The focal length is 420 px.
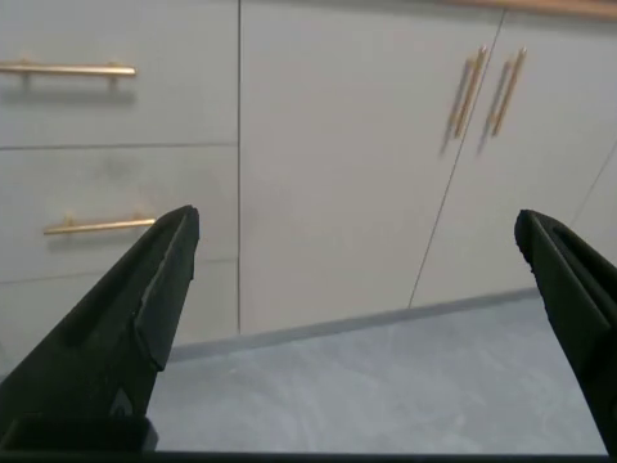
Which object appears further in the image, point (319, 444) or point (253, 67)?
point (319, 444)

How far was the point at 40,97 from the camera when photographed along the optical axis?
0.526 meters

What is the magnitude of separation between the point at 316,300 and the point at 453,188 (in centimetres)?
38.1

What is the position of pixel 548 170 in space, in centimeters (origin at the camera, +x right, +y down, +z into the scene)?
(52.3, -13.4, 88.8)

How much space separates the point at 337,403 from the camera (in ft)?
2.950

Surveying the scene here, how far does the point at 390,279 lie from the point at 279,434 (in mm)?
411

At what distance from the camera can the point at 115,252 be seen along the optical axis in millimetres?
699

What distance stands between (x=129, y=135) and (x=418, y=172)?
20.00 inches

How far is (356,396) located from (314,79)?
66.4cm

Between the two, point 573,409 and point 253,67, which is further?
point 573,409

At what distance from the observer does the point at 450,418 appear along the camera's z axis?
0.896 meters

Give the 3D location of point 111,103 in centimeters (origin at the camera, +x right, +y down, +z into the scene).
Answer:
(-25.6, -16.6, 55.5)

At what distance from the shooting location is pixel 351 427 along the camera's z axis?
2.835 feet

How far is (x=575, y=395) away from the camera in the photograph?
38.20 inches

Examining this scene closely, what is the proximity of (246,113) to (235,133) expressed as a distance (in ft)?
0.111

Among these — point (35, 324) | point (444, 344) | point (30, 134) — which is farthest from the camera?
point (444, 344)

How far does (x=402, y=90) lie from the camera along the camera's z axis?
67.3 centimetres

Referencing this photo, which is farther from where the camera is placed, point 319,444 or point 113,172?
point 319,444

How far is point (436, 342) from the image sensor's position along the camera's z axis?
1038 millimetres

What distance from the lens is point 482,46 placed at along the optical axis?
2.140 ft

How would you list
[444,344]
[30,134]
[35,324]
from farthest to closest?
[444,344], [35,324], [30,134]

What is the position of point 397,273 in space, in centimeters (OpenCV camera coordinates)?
(20.9, 9.8, 97.9)

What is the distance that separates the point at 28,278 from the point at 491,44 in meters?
0.827
